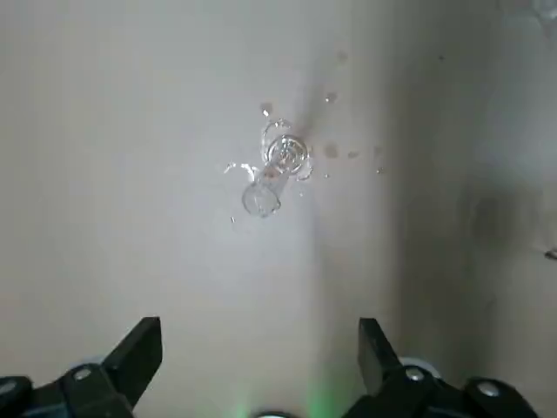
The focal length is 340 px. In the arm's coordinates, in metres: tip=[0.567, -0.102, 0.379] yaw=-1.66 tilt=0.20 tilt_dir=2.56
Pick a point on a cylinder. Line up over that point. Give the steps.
Cylinder: at (271, 171)
Going straight down, the gripper lands at: (302, 173)
Gap right in the picture ≈ -0.046 m
Gap up in the picture ≈ 0.003 m
Picture right, in the arm's axes = (cos(yaw), sin(yaw)) = (cos(-1.66), sin(-1.66)) = (-0.089, -0.996)
Picture up, in the arm's axes = (-sin(yaw), cos(yaw)) = (0.996, -0.089)
Move = gap right · picture right + gap up · picture up = -0.046 · (-0.089, -0.996) + 0.003 · (0.996, -0.089) = (0.007, 0.046) m
New position = tip + move = (0.567, -0.102) + (0.007, 0.046) = (0.574, -0.056) m
Length of the move = √(0.007² + 0.046²) = 0.047 m
Lined up before the move (within 0.02 m)? 0.047 ≥ 0.02, so no
